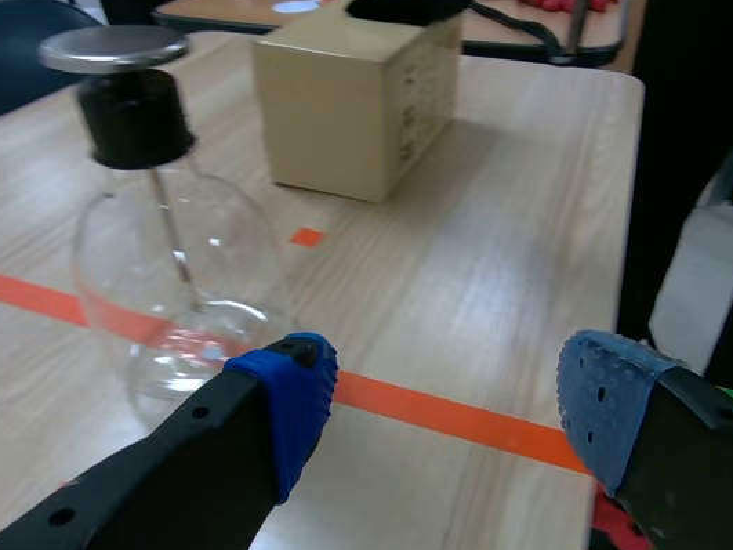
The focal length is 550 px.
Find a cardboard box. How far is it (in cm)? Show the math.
Pixel: (355, 91)
Edge pixels: (330, 193), (365, 21)
Apparent size = √((365 − 330)² + (193 − 21)²) = 176 px
True size ≈ 12.2 cm
Depth = focal length × true size ÷ apparent size = 550 × 12.2 ÷ 176 = 38.1 cm
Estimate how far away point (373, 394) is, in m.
0.271
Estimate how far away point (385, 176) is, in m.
0.391
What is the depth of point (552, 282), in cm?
33.5
